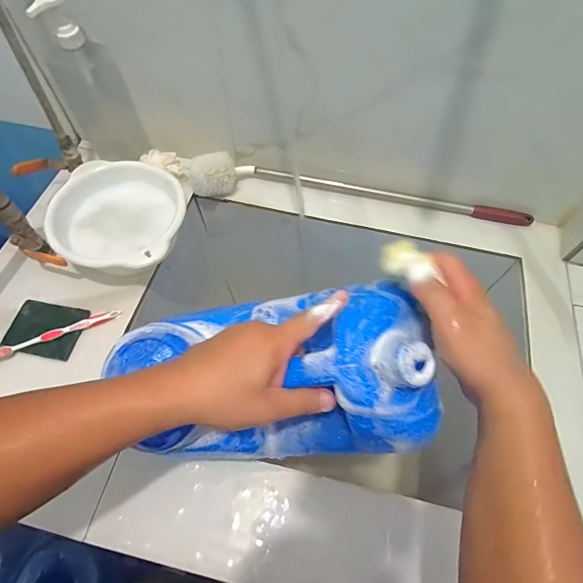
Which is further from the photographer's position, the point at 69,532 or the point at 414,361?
the point at 69,532

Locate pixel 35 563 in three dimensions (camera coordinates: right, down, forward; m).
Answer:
(-0.562, 0.599, 0.844)

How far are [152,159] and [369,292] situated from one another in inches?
20.94

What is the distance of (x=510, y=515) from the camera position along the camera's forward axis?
0.870ft

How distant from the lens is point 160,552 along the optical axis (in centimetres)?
44.4

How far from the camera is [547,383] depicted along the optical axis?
0.533m

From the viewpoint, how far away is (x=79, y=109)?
26.22 inches

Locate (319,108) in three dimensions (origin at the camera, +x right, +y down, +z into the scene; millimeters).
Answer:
(44, -287, 602)

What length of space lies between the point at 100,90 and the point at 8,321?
0.392 m

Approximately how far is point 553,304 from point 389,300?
16.62 inches

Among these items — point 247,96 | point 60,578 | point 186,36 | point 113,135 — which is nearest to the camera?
point 186,36

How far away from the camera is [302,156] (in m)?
0.673

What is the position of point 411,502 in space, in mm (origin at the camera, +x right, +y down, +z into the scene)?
(148, 258, 471)

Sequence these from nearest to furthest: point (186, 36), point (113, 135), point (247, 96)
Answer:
point (186, 36) → point (247, 96) → point (113, 135)

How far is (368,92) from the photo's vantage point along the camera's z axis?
54.9 cm

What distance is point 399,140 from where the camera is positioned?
0.597 m

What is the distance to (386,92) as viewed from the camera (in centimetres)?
54.2

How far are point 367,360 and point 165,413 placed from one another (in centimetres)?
16.3

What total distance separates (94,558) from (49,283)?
2.136 feet

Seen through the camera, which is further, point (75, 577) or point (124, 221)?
point (75, 577)

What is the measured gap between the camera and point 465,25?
1.517 feet

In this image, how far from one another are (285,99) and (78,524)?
2.118 feet

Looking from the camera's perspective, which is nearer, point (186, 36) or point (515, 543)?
point (515, 543)
